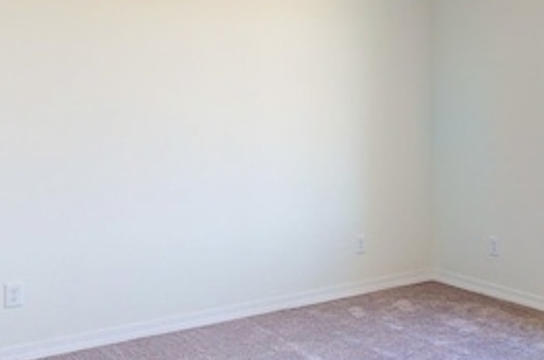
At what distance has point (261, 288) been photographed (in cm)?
456

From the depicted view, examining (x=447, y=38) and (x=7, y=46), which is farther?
(x=447, y=38)

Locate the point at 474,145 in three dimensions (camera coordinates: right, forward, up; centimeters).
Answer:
(147, 481, 25)

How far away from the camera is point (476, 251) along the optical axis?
4871 mm

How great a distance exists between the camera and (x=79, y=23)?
3.86m

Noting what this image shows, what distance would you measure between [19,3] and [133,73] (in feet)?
2.25

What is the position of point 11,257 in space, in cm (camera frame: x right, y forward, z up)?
(-132, 383, -38)

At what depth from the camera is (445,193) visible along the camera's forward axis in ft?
16.8

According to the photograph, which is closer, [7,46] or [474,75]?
[7,46]

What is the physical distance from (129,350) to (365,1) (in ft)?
9.00

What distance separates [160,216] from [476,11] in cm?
258

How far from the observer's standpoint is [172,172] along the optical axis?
4.21 meters

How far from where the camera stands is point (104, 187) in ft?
13.2

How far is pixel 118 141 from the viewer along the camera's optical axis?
4.03 metres

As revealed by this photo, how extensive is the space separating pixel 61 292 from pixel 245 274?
1.09 metres

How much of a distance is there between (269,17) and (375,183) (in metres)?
1.44

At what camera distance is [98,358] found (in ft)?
12.6

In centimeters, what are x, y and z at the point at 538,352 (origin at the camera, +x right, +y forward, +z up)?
(143, 362, -92)

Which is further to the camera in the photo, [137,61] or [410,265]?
[410,265]

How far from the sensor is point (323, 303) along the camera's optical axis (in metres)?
4.72

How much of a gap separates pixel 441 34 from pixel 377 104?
0.76 meters
